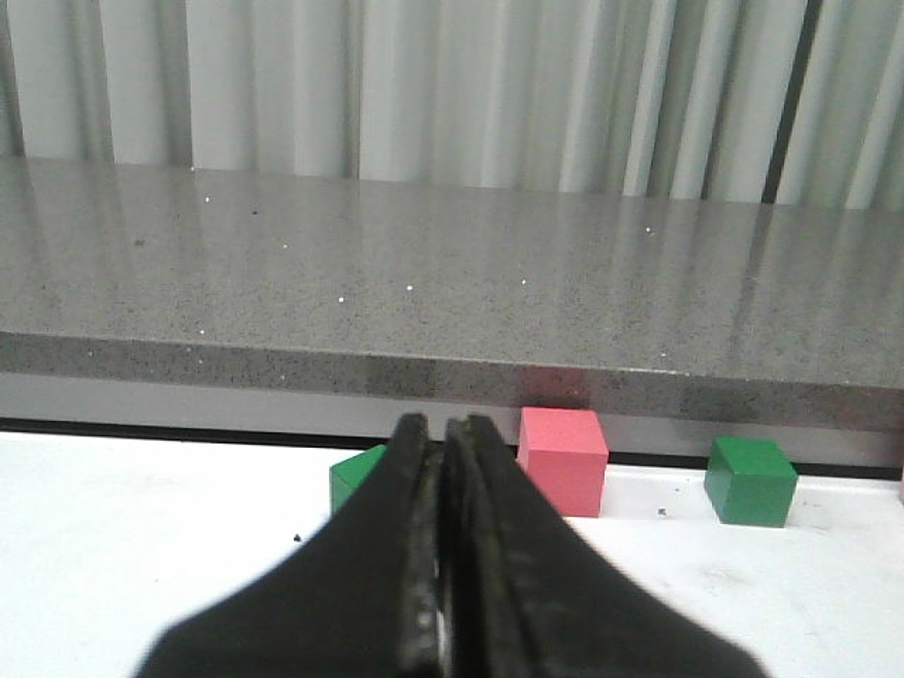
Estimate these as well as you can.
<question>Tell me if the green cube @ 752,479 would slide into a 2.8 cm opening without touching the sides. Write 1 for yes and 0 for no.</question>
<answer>0</answer>
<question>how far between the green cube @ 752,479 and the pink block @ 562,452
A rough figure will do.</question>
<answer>14 cm</answer>
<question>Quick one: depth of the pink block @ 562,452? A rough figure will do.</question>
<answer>51 cm</answer>
